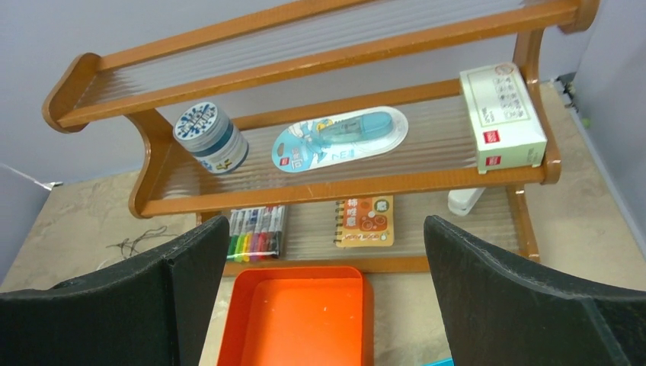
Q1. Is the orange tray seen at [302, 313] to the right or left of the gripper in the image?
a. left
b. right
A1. a

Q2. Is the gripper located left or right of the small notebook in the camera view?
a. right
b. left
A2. b

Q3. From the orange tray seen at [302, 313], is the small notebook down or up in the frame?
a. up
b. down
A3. a

